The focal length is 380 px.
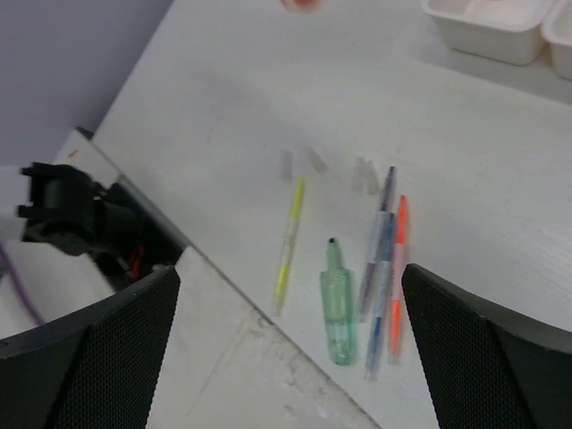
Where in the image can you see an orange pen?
(398, 272)

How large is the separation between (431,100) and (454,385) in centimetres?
31.0

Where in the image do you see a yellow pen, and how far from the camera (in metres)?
(288, 241), 0.394 metres

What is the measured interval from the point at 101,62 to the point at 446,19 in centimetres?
57.6

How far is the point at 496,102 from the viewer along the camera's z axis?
32.4 centimetres

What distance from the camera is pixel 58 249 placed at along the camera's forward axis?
0.427 meters

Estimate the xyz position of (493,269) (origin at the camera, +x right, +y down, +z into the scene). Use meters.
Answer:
(0.161, 0.043, 0.292)

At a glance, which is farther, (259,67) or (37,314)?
(37,314)

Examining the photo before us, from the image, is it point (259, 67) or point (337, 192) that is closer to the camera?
point (337, 192)

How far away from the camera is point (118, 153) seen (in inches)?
23.95

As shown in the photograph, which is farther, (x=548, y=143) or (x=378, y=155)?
(x=378, y=155)

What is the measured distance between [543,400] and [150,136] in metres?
0.583

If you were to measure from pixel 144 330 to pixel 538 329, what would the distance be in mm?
108

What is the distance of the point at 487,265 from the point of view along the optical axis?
29.5cm

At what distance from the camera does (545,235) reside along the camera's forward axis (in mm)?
280

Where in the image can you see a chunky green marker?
(337, 311)

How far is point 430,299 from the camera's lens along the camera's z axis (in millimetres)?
122

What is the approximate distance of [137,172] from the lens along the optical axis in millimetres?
567

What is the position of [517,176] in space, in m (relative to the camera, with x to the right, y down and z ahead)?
(0.185, -0.030, 0.300)

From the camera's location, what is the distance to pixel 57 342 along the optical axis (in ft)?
0.254
